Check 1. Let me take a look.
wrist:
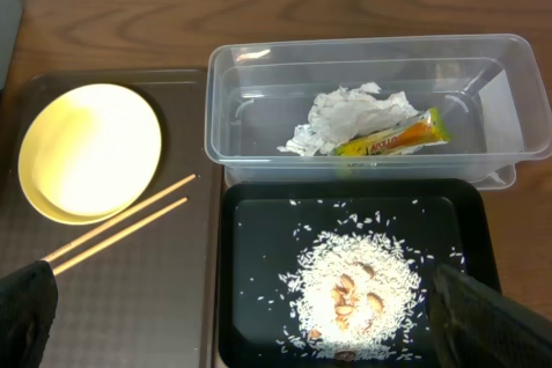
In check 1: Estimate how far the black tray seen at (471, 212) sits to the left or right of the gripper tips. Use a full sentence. Measured sideways from the fingers, the position of the black tray seen at (471, 212) is 24.4cm right.
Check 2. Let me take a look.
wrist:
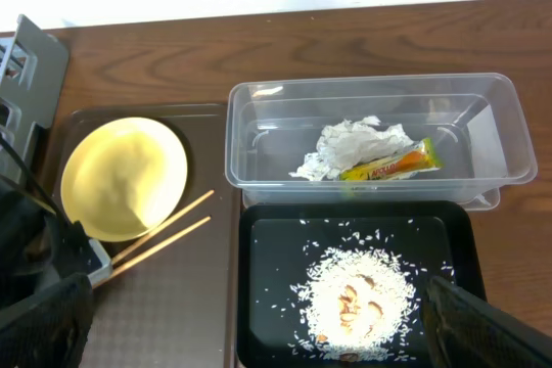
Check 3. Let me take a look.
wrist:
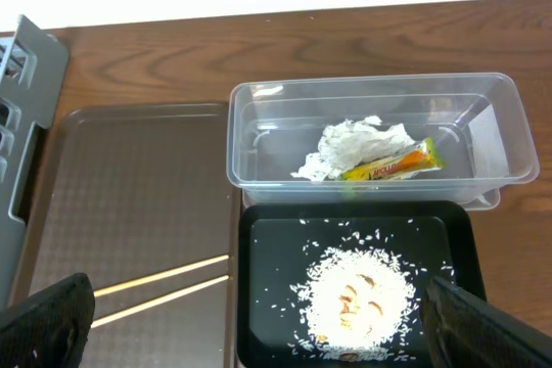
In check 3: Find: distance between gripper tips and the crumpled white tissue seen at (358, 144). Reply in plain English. Distance from the fingertips to the crumpled white tissue seen at (358, 144): 38.0cm.
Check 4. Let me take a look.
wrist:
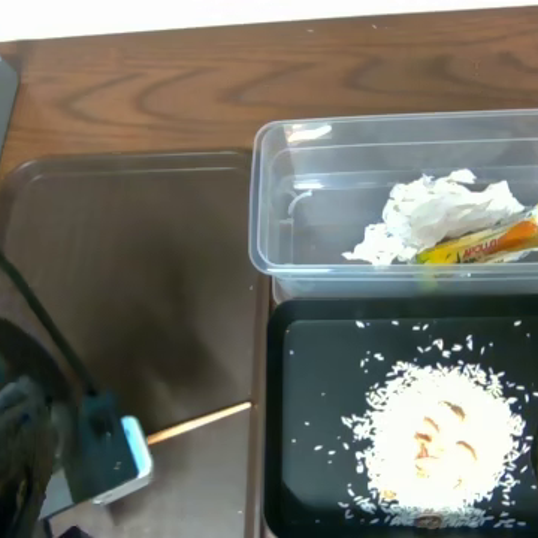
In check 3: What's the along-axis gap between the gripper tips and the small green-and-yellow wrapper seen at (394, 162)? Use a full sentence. The axial distance from the jaws to the small green-and-yellow wrapper seen at (394, 162) is 32.6cm.
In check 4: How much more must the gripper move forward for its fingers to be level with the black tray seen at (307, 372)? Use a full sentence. Projected onto the approach axis, the distance from the fingertips to the black tray seen at (307, 372) comes to 27.7cm.
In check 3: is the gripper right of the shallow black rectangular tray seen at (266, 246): no
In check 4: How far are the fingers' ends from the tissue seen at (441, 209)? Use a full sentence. From the fingertips, the distance to the tissue seen at (441, 209) comes to 38.1cm.
